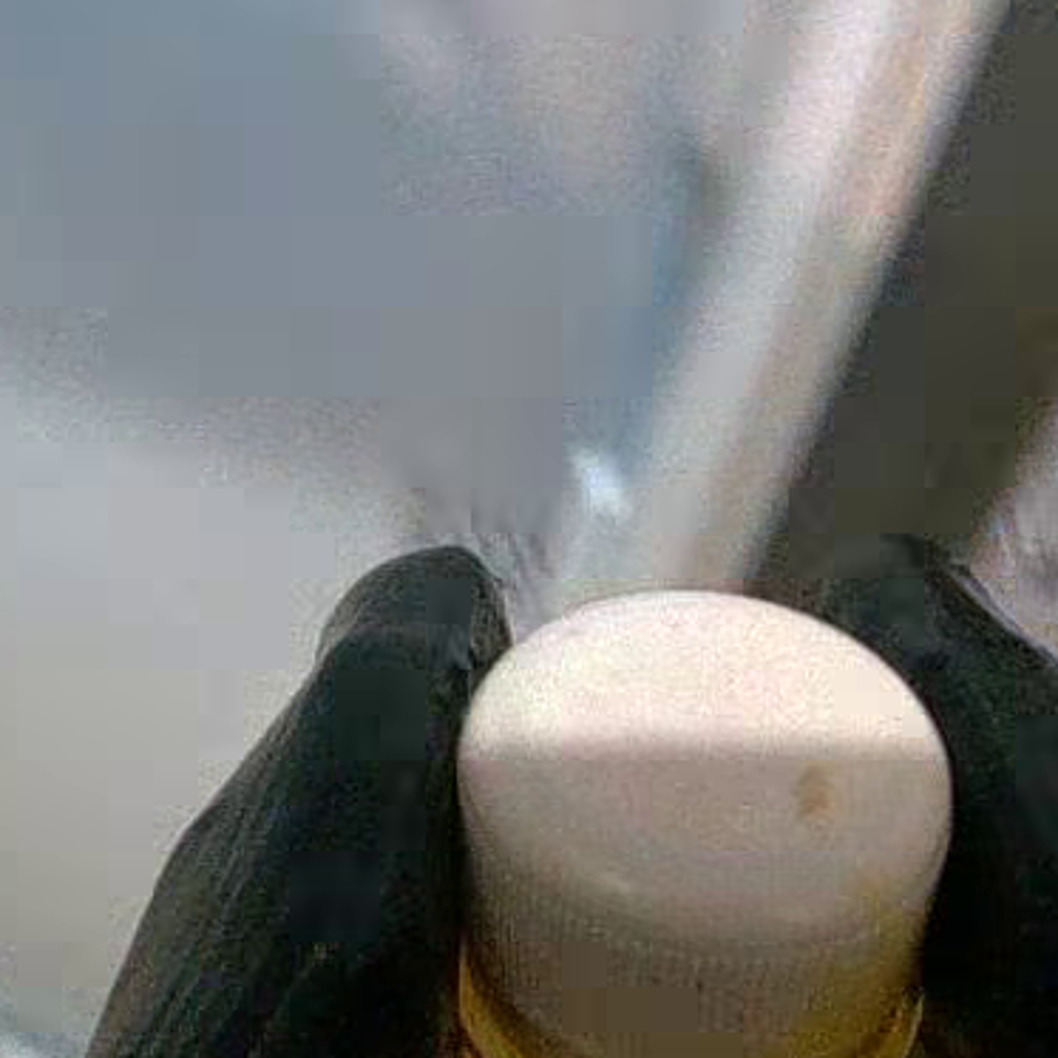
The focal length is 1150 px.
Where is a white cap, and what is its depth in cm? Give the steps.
Pixel: (710, 789)
Edge pixels: (472, 877), (937, 877)
Size in pixels = 937 - 472 = 465 px
Real size ≈ 2.6 cm
Distance from the camera = focal length × real size / size in pixels = 1150 × 2.6 / 465 = 6.4 cm
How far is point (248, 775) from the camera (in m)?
0.066
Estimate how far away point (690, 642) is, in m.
0.072
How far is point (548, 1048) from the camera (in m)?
0.067
